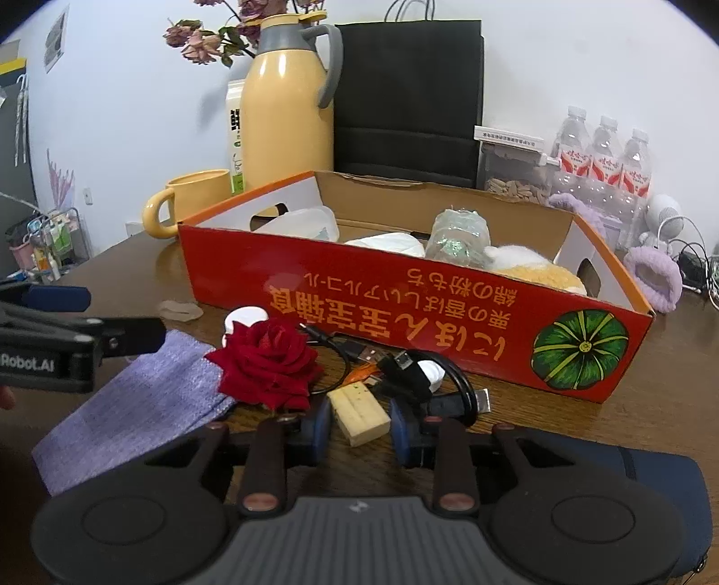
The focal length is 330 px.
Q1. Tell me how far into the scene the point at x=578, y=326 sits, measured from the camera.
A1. around 15.4 cm

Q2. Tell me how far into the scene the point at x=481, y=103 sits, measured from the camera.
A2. around 39.3 cm

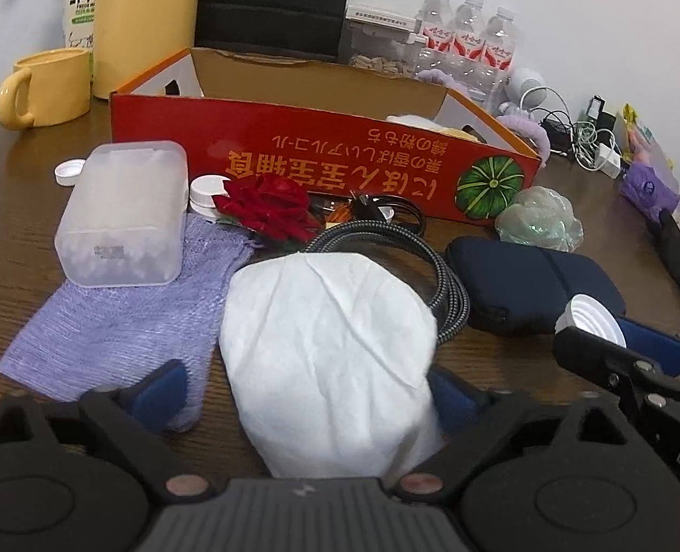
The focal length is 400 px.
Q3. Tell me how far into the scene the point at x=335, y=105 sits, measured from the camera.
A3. around 46.4 cm

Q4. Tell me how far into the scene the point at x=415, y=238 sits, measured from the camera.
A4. around 22.5 cm

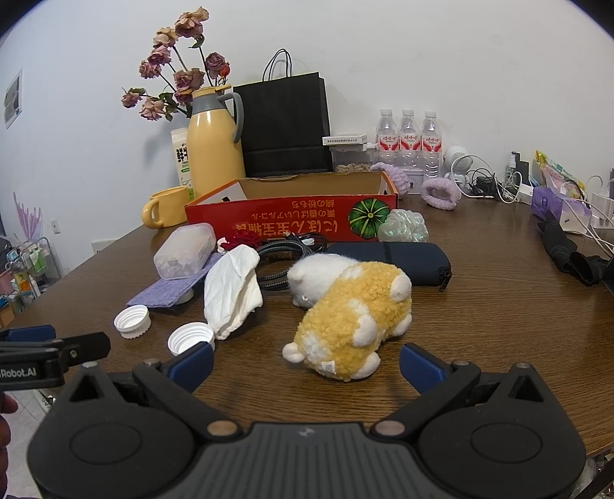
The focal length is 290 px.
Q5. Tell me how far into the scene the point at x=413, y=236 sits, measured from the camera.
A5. around 33.5 cm

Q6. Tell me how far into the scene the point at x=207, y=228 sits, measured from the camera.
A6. around 38.3 cm

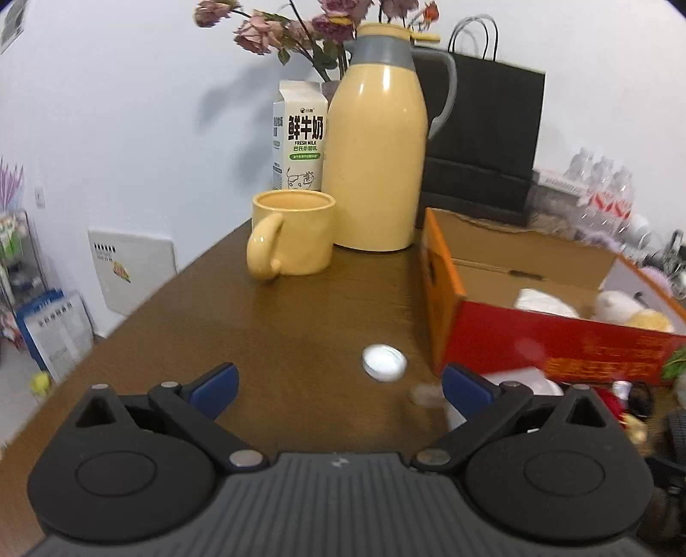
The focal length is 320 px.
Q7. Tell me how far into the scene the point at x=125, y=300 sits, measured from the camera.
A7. around 96.1 cm

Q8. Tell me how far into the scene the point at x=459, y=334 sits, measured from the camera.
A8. around 20.7 cm

